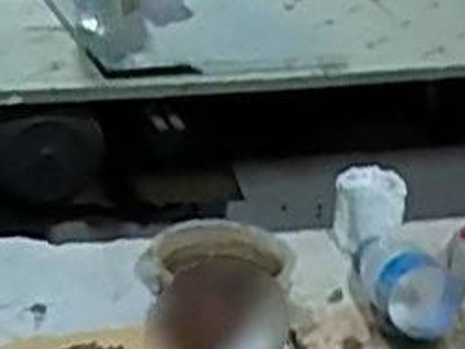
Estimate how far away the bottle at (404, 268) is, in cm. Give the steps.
Endpoints: (345, 169), (440, 340)
Real size ≈ 18.0 cm
Apparent size = √((440 - 345)² + (340 - 169)²) = 196 px
Focal length ≈ 1090 px
Depth = focal length × real size / apparent size = 1090 × 18.0 / 196 = 100.1 cm
